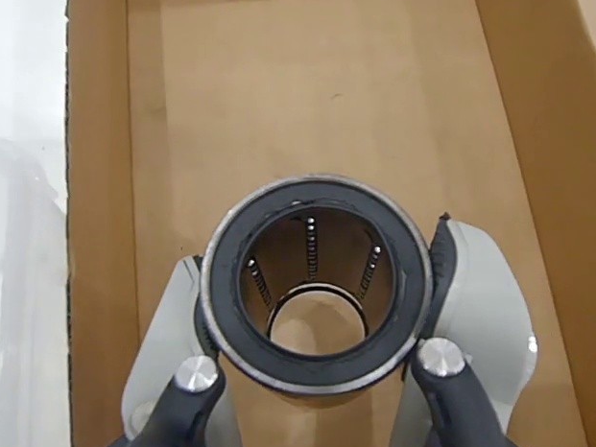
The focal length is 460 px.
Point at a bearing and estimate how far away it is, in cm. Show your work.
Location: (322, 371)
Endpoints: (315, 175), (315, 397)
Size in the image = 397 - 175 = 222 px
True size ≈ 5.2 cm
Distance = focal length · true size / size in the image = 460 · 5.2 / 222 = 10.8 cm
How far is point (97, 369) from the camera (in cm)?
16.1
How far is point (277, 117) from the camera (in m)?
0.242
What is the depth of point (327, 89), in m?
0.248
